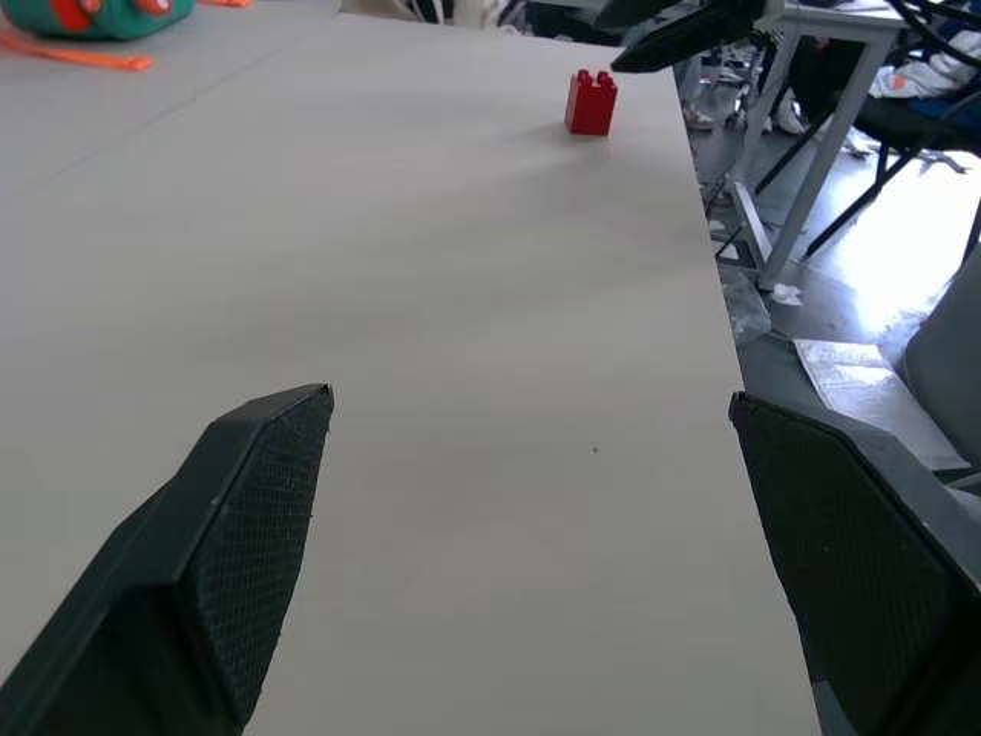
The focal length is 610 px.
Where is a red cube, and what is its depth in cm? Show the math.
Position in the image: (590, 101)
Opposite edges: (567, 98), (614, 105)
Apparent size = √((614 − 567)² + (105 − 98)²) = 48 px
True size ≈ 3.5 cm
Depth = focal length × true size ÷ apparent size = 610 × 3.5 ÷ 48 = 44.5 cm
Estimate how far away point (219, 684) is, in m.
0.063
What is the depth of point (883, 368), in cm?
128.8
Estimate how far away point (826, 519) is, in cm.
7.4
